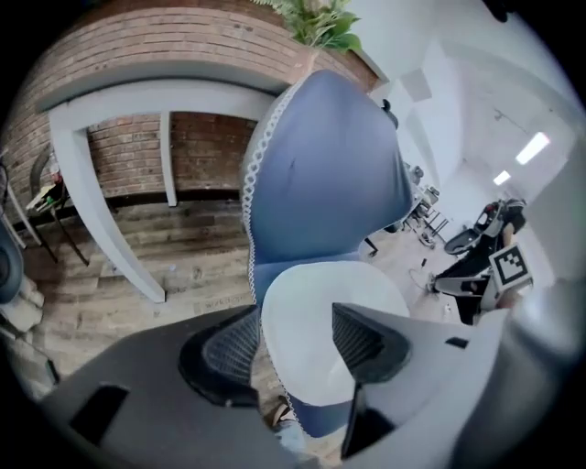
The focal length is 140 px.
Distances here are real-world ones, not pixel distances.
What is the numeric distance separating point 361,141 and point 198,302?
831 millimetres

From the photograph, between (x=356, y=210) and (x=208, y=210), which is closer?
(x=356, y=210)

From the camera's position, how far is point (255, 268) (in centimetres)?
29.7

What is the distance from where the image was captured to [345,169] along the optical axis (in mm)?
225

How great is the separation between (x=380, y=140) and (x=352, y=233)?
23.9cm

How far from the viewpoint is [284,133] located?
5.03 inches

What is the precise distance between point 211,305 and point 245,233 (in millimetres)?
518

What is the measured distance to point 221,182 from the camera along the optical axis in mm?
968

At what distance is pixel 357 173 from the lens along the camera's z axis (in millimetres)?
241

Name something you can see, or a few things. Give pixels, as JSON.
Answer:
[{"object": "cushion", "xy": [316, 312]}]

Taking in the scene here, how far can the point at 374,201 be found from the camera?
0.309 metres

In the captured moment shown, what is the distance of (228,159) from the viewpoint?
0.870 meters

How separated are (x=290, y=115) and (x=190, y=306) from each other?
77.2cm

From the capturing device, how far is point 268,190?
166 mm

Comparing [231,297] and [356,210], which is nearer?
[356,210]

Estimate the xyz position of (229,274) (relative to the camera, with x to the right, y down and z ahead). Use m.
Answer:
(-0.364, 0.208, 0.700)

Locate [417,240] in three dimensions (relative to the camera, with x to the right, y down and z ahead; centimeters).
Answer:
(254.3, 8.3, 234.6)
